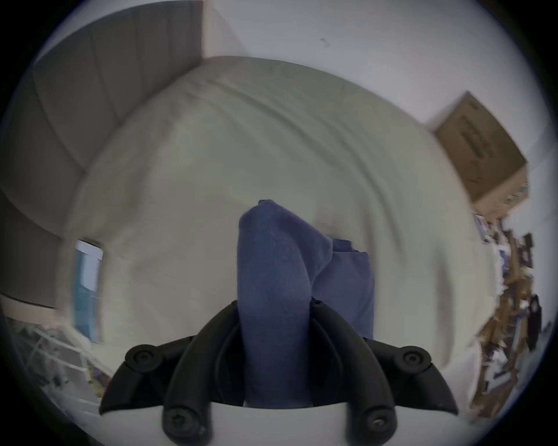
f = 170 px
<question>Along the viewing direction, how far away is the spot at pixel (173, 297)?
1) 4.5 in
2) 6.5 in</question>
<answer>2</answer>
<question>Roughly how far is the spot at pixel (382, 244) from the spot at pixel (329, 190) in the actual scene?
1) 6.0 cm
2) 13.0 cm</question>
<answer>2</answer>
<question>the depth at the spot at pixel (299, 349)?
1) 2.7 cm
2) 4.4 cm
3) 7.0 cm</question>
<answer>3</answer>
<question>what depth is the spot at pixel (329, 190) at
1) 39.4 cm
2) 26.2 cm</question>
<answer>2</answer>
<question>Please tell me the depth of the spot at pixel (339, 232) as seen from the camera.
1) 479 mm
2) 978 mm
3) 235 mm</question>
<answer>3</answer>
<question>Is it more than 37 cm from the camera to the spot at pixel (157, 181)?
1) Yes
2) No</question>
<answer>2</answer>
